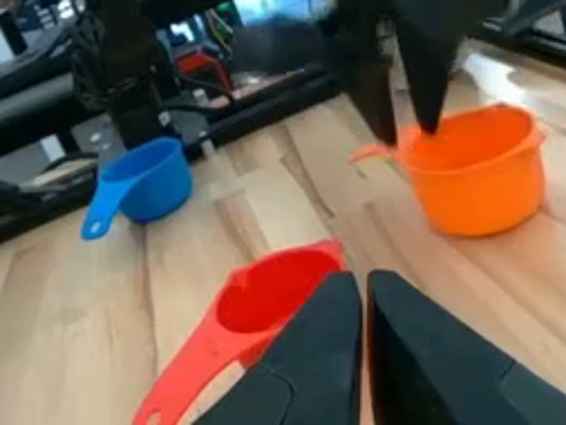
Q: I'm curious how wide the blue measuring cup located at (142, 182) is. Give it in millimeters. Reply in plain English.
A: It measures about 88mm.
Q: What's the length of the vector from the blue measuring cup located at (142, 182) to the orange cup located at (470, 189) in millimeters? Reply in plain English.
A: Close to 310mm.
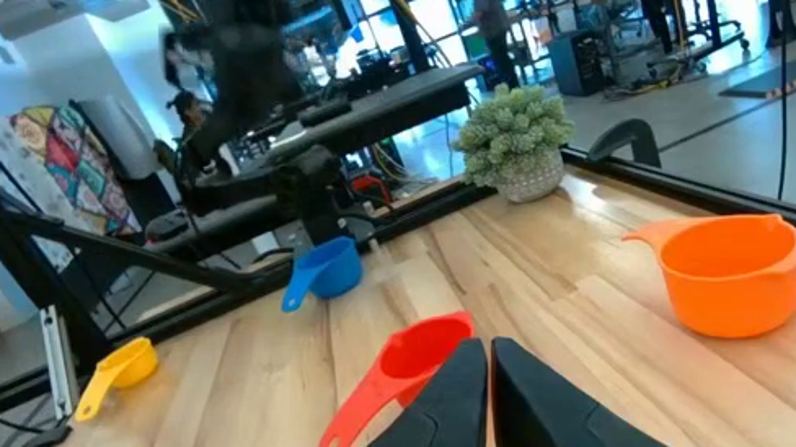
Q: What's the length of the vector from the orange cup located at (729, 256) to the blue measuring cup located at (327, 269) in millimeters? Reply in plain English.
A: Close to 424mm.
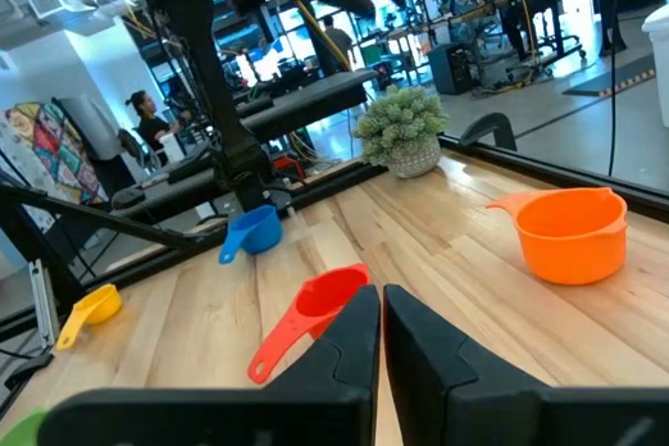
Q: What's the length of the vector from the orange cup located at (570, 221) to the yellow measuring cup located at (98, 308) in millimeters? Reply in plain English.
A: Close to 650mm.
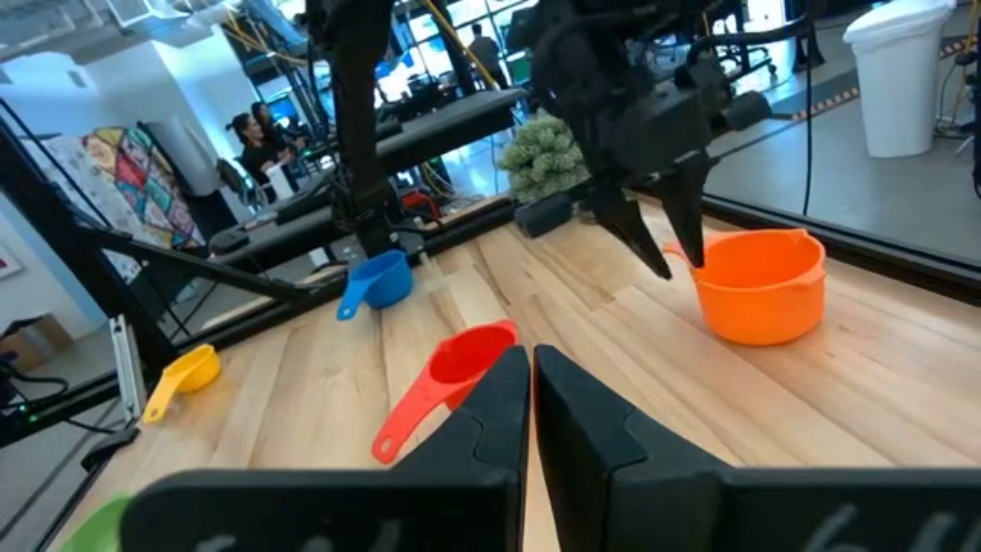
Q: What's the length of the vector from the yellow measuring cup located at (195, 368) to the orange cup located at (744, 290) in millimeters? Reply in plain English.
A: Close to 635mm.
